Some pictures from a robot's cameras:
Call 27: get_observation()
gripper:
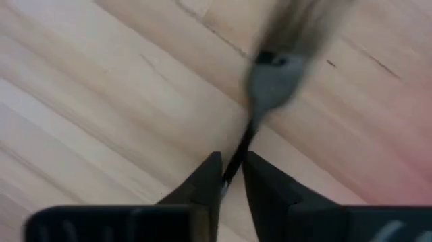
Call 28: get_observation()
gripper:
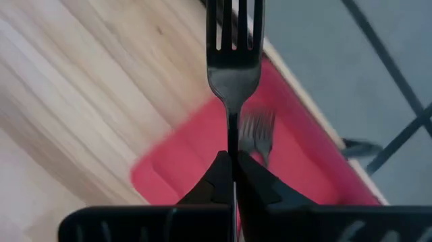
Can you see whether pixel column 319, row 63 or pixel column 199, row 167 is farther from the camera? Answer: pixel column 319, row 63
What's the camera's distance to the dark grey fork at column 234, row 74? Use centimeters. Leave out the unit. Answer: 9.7
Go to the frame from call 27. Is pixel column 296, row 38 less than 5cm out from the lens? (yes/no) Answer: no
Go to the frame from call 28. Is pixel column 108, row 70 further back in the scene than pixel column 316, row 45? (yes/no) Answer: no
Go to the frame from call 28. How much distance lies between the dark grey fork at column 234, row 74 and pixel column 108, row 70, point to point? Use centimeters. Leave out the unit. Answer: 22.2
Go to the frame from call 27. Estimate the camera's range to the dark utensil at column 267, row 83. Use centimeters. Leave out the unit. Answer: 9.2
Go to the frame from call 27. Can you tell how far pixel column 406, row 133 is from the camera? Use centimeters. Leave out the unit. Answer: 9.7
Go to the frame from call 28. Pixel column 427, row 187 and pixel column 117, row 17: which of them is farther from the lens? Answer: pixel column 427, row 187
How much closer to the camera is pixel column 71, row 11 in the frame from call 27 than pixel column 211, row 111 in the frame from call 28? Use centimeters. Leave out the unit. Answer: 19.7
